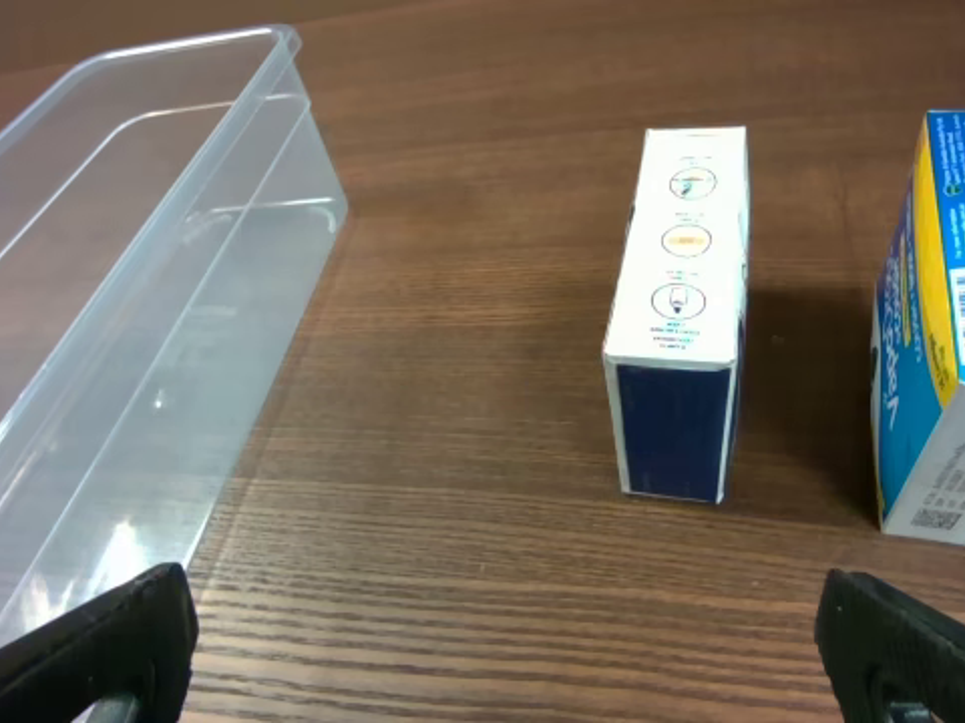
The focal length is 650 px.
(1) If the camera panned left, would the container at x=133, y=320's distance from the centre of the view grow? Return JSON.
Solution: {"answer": "no"}
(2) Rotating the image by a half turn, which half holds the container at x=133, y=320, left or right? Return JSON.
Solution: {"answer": "right"}
